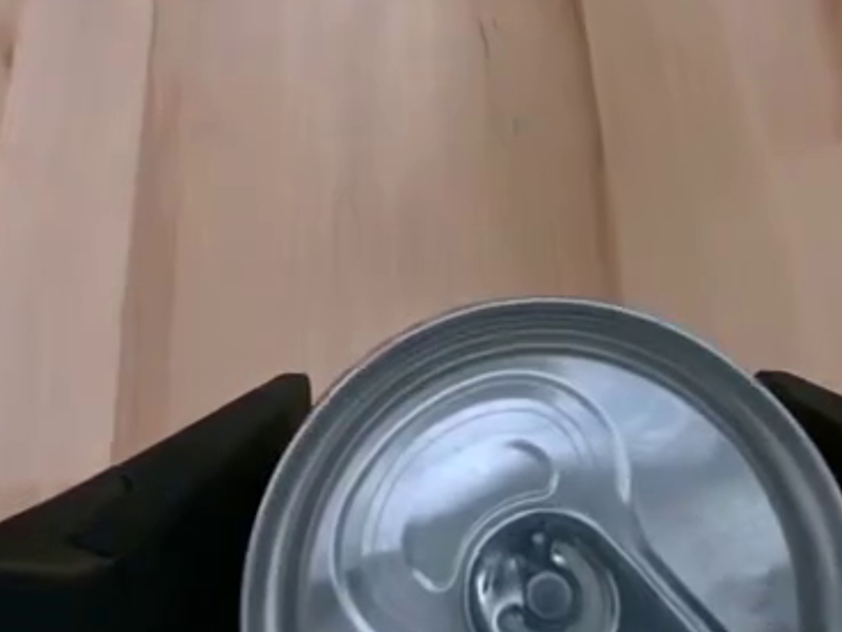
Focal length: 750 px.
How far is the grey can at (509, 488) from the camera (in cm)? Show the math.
True size ~ 5.7 cm
Edge pixels: (268, 488), (836, 488)
Apparent size = 836 - 268 = 568 px
Depth = focal length * true size / apparent size = 750 * 5.7 / 568 = 7.5 cm
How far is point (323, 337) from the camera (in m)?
0.20
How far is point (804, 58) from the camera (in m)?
0.22
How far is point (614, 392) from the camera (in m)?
0.08
